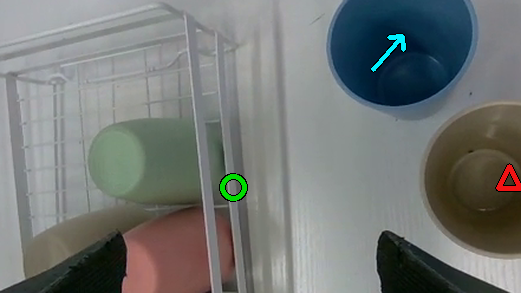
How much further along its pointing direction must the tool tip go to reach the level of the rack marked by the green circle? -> 17.8 cm
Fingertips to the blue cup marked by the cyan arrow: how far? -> 27.6 cm
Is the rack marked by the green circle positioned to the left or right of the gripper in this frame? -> Left
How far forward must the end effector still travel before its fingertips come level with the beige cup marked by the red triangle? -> 15.1 cm
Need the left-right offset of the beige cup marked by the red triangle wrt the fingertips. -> Right 20.3 cm
